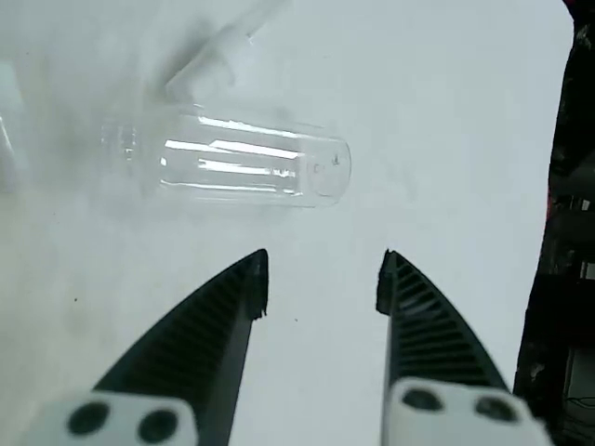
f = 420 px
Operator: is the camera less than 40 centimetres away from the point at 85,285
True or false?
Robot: True.
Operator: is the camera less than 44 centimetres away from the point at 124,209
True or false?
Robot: True.
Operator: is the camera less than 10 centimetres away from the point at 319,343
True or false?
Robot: False.
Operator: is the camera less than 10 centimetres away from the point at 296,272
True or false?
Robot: False.
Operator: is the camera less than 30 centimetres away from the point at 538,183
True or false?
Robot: False.
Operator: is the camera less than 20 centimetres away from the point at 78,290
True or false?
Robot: True.
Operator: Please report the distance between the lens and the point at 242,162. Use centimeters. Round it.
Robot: 21 centimetres.
